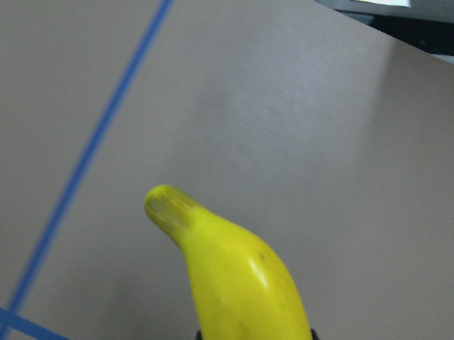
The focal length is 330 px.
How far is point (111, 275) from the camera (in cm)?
28.1
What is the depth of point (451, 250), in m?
0.312
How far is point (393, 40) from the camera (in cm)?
35.7
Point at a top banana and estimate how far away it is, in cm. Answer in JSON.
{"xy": [245, 293], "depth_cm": 13.4}
